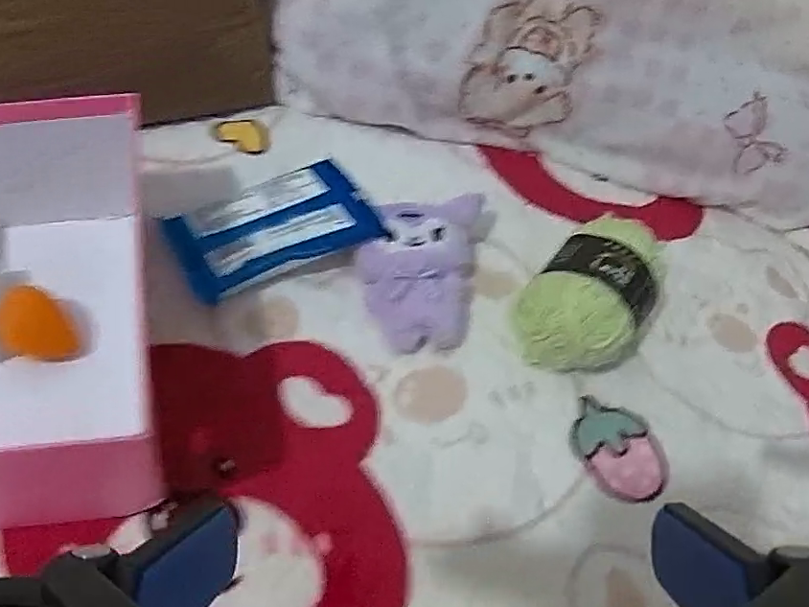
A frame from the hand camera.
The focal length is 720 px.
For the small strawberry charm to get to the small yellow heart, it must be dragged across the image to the left.
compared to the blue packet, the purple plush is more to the right in this shot.
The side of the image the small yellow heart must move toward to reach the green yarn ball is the right.
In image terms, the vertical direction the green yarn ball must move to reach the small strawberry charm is down.
